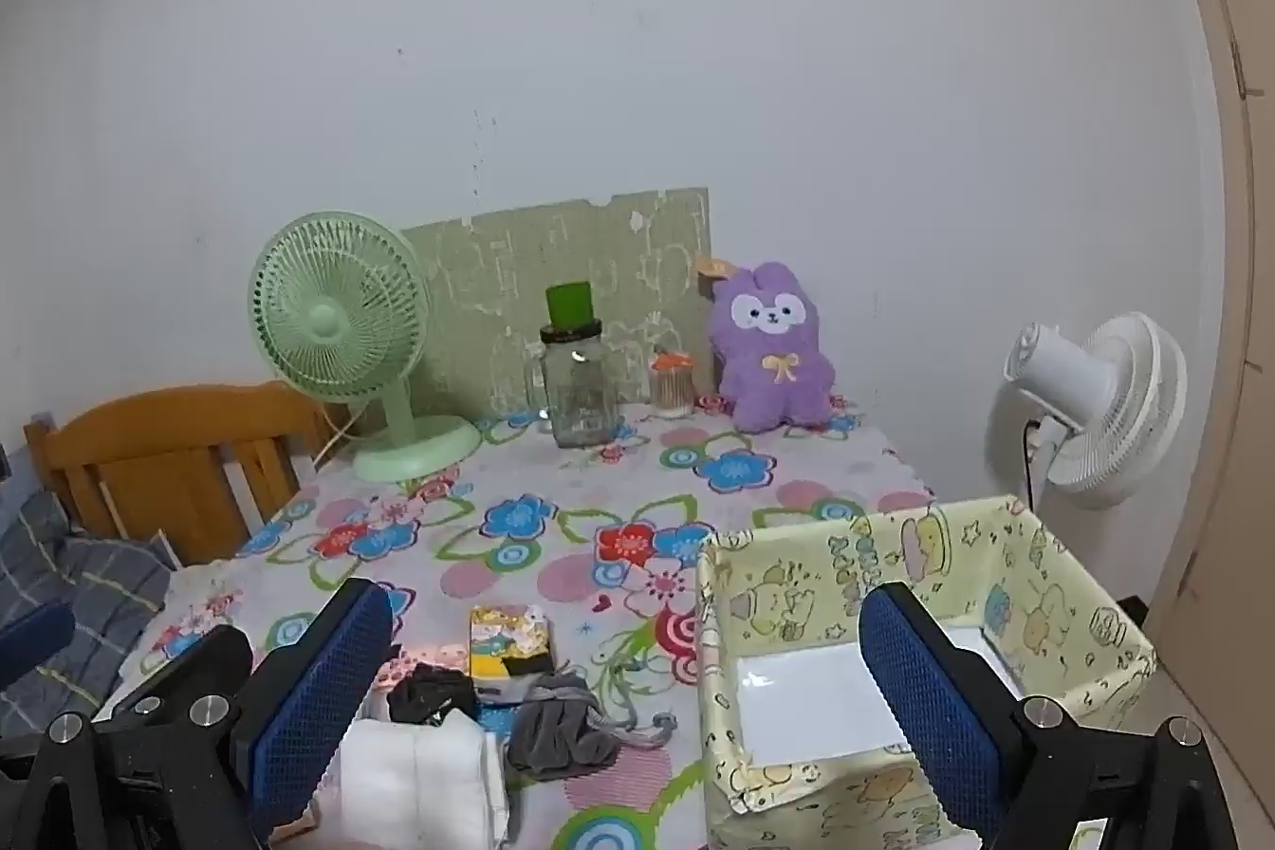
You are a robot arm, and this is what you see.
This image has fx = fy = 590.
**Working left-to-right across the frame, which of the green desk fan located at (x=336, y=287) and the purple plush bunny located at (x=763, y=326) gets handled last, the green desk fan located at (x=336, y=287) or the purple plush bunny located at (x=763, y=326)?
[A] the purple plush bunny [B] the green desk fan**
A

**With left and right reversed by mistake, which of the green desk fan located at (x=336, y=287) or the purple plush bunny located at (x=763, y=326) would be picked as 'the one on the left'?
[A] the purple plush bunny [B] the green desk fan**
A

